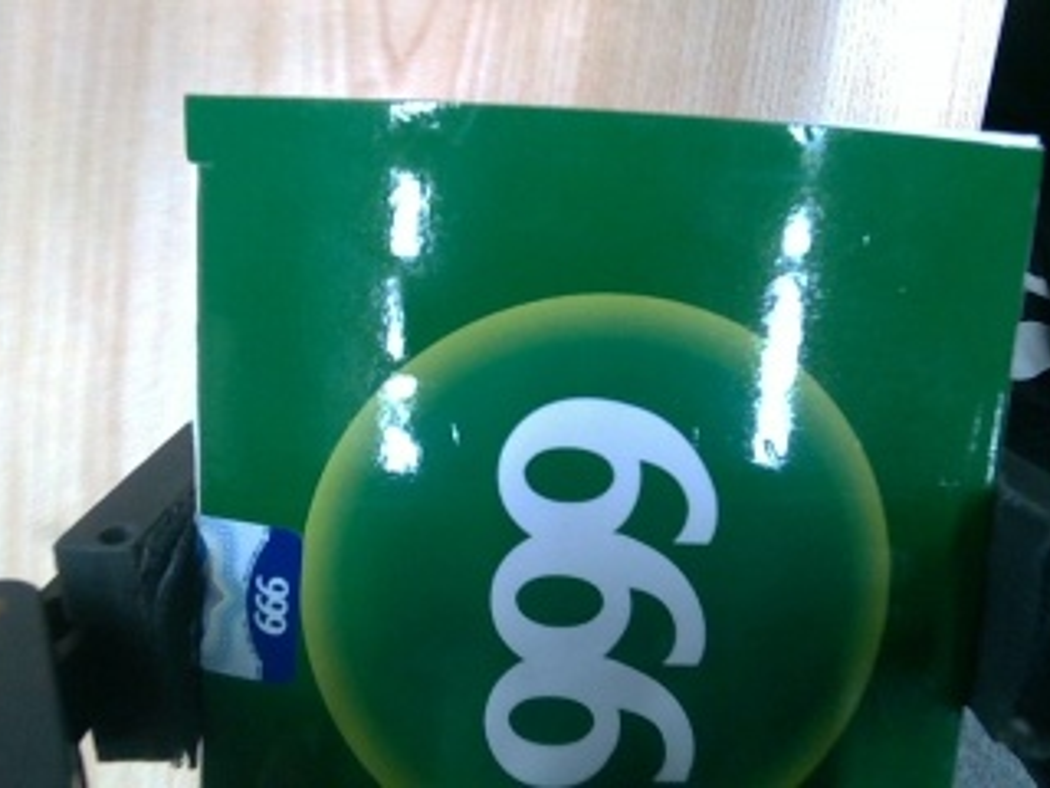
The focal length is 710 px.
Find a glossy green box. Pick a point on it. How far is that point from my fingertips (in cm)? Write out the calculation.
Where the fingertips would meet: at (550, 435), depth ≈ 11.2 cm
Glossy green box: at (608, 339), depth ≈ 6.7 cm
Ahead = object depth - fingertip depth = 6.7 - 11.2 = -4.5 cm
Right of the fingertips ≈ 0.1 cm
Down from the fingertips ≈ -1.2 cm
Total distance = √(ahead² + right² + down²) = √((-4.5)² + 0.1² + (-1.2)²) = 4.7 cm
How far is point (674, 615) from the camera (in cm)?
7.0
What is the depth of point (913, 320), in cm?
6.6
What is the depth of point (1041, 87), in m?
0.184
